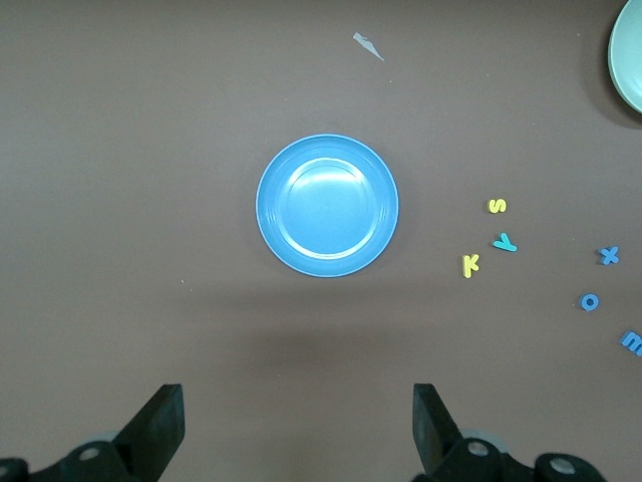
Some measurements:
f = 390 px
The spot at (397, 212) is 2.5 cm above the table.
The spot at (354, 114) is 0.0 cm above the table.
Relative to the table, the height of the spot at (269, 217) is 1.7 cm.
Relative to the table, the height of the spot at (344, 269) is 1.9 cm.
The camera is 56.6 cm above the table.
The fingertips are 40.9 cm off the table.
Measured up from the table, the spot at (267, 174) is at 2.2 cm.
